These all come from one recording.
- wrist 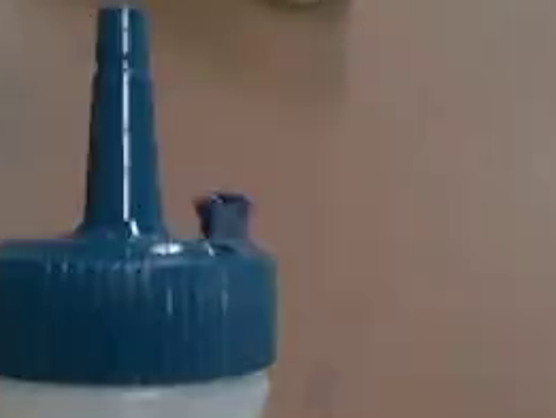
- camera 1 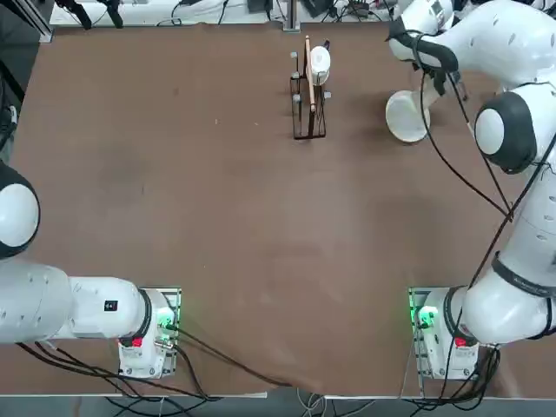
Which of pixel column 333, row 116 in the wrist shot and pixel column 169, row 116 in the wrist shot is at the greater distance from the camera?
pixel column 333, row 116 in the wrist shot
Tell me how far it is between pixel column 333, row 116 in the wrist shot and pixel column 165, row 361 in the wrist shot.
14.2 inches
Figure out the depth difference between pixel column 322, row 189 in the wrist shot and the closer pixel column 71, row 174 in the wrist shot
3.0 inches
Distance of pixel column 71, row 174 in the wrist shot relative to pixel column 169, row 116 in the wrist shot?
2.5 inches
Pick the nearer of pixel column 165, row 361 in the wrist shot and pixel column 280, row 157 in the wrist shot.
pixel column 165, row 361 in the wrist shot
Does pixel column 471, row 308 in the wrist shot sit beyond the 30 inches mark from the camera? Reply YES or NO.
NO
